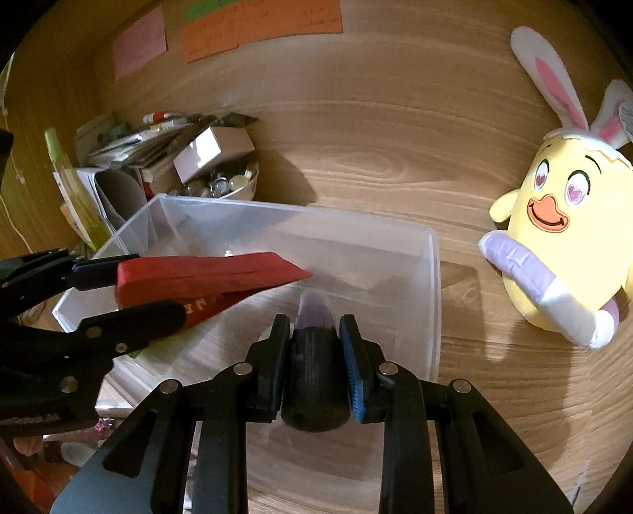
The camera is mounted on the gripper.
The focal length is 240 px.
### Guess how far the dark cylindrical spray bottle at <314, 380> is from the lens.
About 8.5cm

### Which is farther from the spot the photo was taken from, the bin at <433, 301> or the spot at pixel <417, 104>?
The spot at pixel <417, 104>

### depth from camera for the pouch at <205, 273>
About 13.5cm

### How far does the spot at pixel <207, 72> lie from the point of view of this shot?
About 21.6cm

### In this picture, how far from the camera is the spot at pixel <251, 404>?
About 6.6cm

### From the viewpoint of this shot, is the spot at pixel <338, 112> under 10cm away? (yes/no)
No

